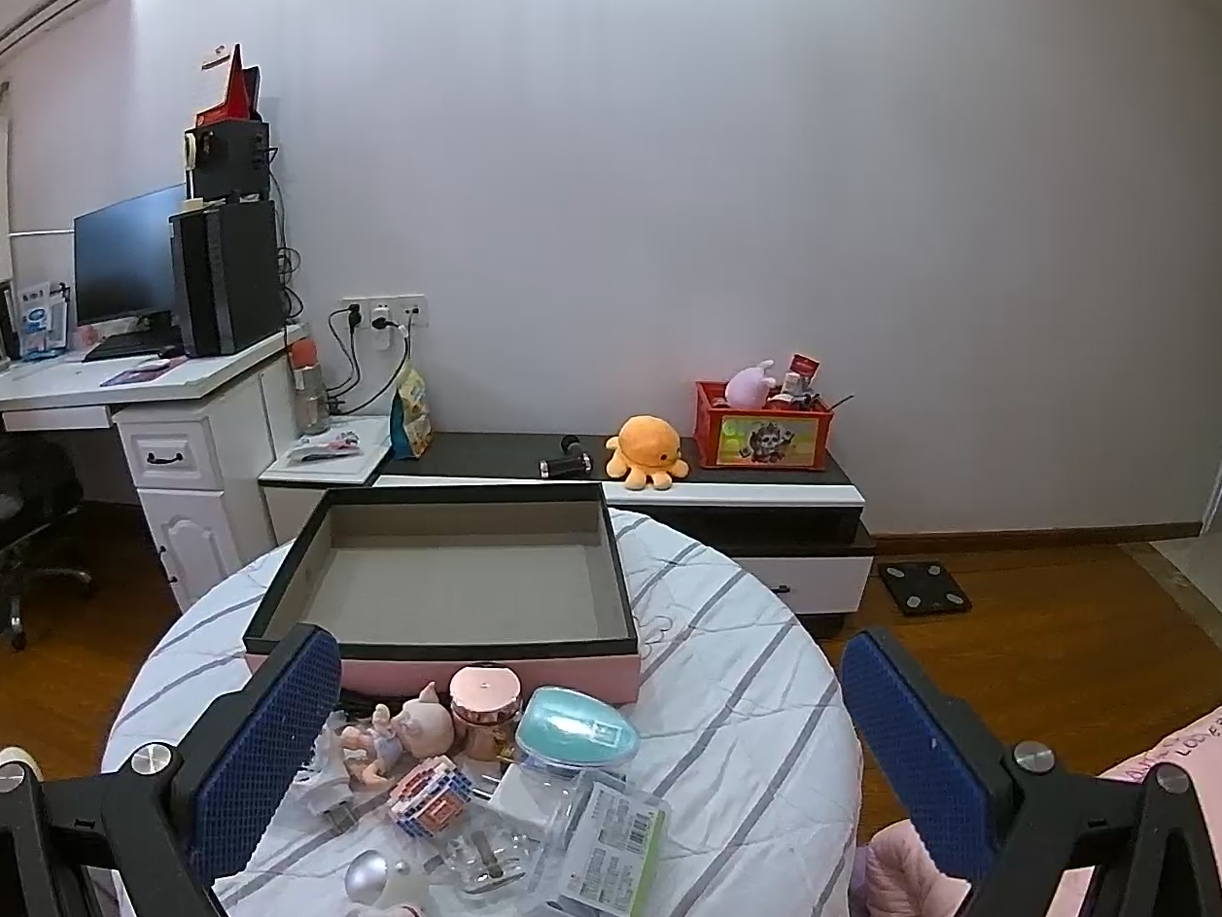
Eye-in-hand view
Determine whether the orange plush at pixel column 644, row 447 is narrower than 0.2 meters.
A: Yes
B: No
A
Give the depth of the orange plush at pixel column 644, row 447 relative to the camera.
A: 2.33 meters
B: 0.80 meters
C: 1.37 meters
C
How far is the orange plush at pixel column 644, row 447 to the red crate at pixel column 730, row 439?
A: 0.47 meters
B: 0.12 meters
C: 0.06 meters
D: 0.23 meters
D
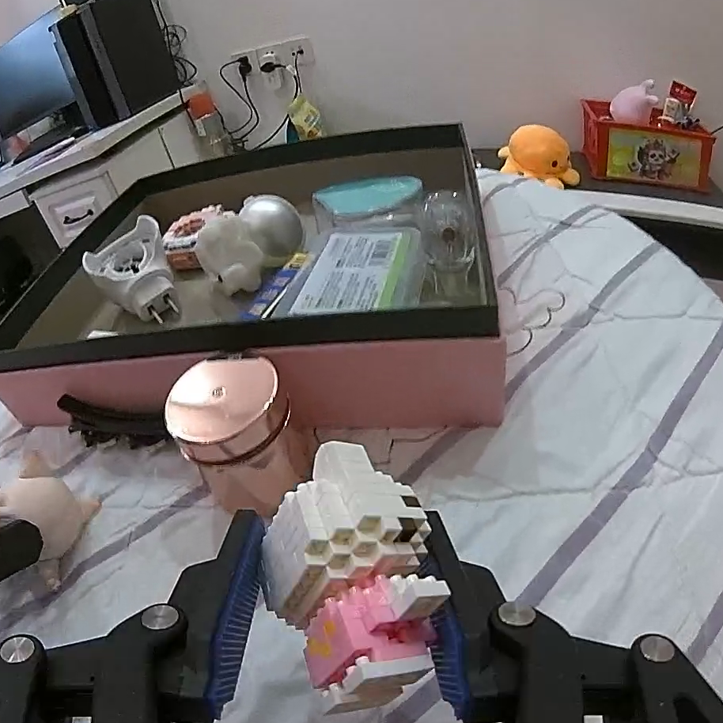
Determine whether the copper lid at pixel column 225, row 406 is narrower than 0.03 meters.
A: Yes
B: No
B
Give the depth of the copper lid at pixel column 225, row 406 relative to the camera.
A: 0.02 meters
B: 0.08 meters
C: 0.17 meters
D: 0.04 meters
C
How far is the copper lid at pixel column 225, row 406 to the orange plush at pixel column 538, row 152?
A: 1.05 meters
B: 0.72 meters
A
